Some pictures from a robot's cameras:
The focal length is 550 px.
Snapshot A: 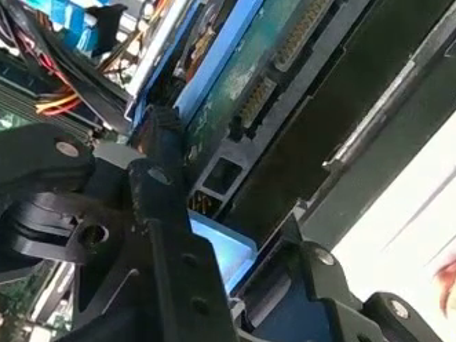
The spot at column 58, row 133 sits 112 mm from the camera.
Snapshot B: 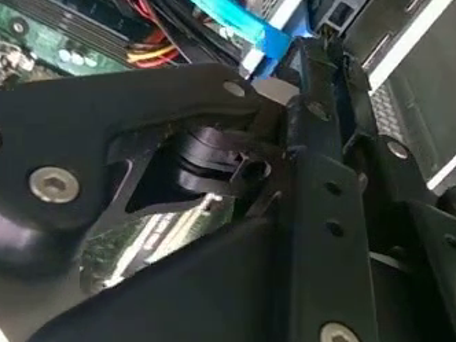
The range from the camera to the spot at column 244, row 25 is 166 mm.
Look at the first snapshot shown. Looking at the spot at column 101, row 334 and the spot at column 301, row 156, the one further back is the spot at column 301, row 156.
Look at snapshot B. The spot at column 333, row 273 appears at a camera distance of 73 mm.
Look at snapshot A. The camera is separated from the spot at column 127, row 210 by 109 mm.
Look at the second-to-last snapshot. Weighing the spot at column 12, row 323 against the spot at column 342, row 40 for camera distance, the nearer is the spot at column 342, row 40.
